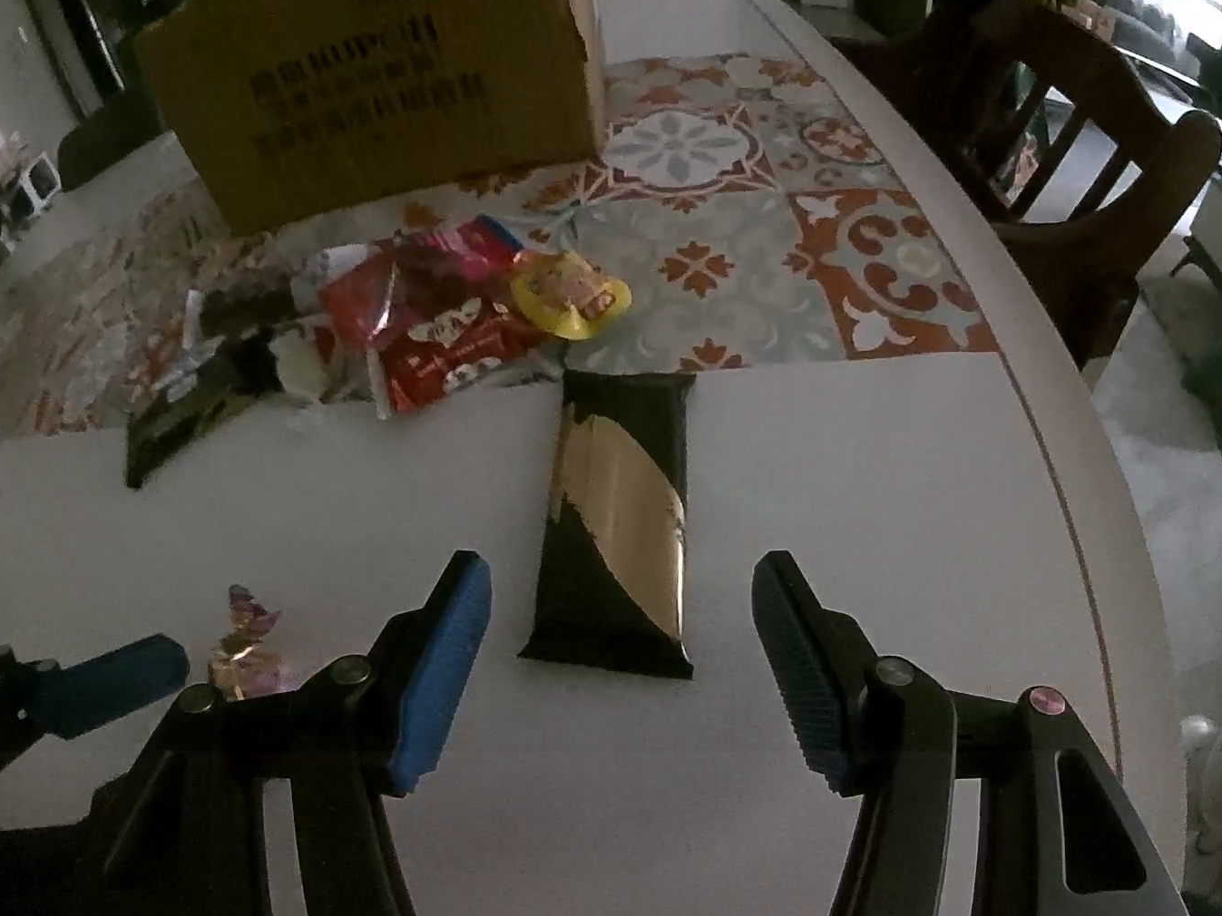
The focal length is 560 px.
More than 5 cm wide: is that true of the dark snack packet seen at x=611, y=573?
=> no
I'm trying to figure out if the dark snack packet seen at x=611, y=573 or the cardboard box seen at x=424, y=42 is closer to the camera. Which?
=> the dark snack packet
